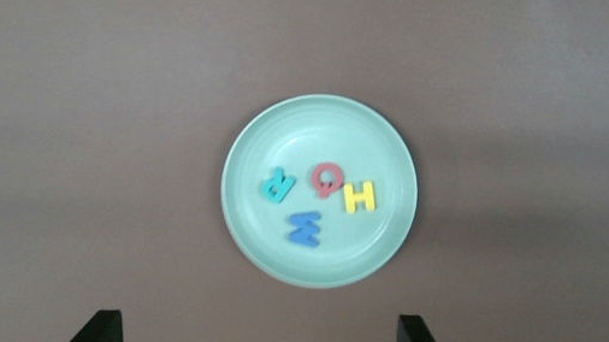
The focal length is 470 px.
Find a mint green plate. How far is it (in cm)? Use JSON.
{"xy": [301, 133], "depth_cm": 49.0}
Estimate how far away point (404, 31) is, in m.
0.47
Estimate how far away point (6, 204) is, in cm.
53.6
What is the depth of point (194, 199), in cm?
51.6
